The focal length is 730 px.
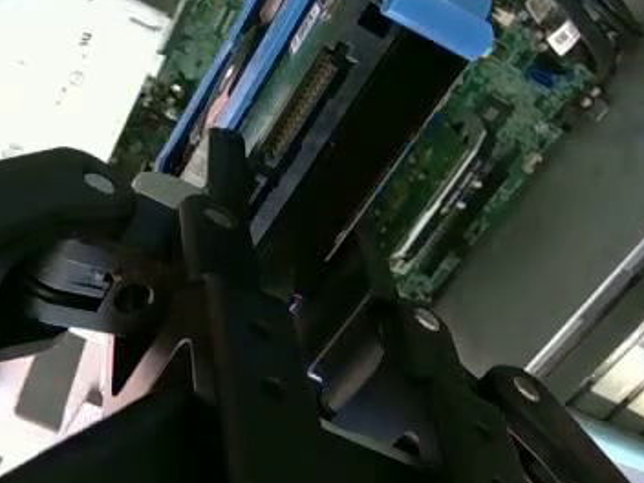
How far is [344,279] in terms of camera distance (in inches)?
5.49

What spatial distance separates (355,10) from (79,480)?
10.0 cm

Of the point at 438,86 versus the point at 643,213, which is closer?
the point at 438,86

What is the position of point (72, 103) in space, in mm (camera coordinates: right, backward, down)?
(-106, -299, -59)

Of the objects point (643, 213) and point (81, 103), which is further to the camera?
point (643, 213)

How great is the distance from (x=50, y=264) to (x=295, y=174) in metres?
0.06

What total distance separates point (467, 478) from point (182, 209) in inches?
2.32

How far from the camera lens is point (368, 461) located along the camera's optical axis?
9.0cm

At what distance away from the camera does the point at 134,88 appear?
0.979ft

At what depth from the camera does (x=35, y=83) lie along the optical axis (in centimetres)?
29.3

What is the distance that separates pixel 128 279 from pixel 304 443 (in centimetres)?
4.3

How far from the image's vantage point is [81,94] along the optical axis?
297mm

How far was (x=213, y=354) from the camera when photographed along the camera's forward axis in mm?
84

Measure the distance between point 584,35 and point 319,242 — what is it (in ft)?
0.94

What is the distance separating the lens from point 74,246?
0.10 m

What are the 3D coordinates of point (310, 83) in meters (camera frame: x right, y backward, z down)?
(-0.003, -0.141, -0.030)

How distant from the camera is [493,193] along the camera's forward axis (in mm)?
494

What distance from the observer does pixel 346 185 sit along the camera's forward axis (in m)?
0.14

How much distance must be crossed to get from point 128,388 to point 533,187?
422 mm

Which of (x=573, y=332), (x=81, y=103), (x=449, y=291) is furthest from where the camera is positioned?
(x=449, y=291)

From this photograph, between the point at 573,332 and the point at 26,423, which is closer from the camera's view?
the point at 573,332

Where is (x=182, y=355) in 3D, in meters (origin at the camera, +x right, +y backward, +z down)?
(-0.018, -0.093, 0.015)

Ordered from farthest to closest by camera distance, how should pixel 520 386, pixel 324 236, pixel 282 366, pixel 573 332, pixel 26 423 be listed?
pixel 26 423
pixel 573 332
pixel 324 236
pixel 520 386
pixel 282 366
